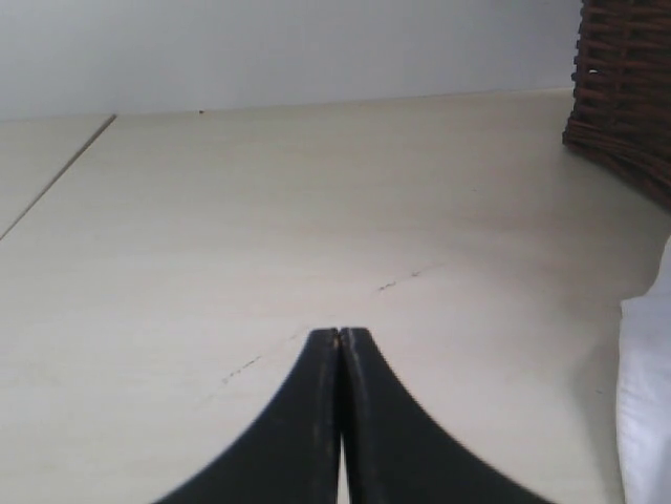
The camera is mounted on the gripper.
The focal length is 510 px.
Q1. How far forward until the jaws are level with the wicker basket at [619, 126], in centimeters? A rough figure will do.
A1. 34 cm.

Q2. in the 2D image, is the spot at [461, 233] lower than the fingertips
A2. No.

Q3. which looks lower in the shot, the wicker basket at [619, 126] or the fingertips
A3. The fingertips.

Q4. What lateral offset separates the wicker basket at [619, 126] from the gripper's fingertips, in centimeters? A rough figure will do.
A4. Right 24 cm.

